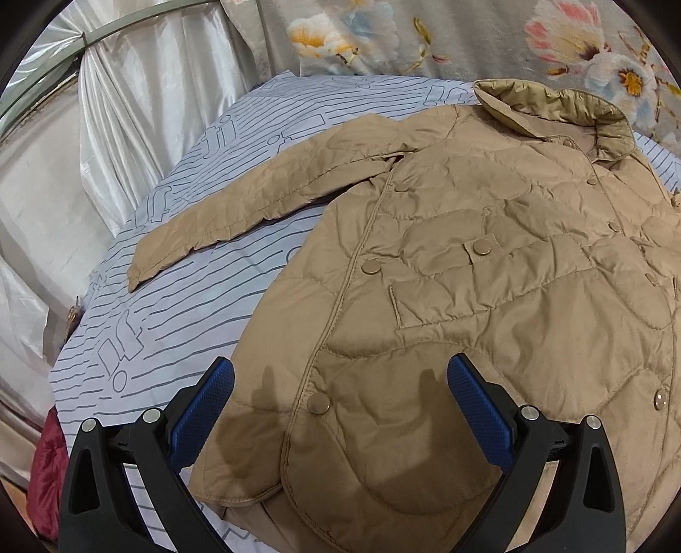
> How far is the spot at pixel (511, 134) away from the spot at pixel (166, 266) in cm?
48.4 centimeters.
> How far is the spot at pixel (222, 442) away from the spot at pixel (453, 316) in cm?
15.6 centimeters.
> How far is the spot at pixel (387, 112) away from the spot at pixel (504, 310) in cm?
40.3 centimeters.
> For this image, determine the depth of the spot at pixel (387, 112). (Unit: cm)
37.9 centimeters.
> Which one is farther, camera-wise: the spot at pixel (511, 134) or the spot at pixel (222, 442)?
The spot at pixel (511, 134).
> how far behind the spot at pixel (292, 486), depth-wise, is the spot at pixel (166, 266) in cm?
17.2 centimeters.
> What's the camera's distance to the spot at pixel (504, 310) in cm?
12.5 centimeters.
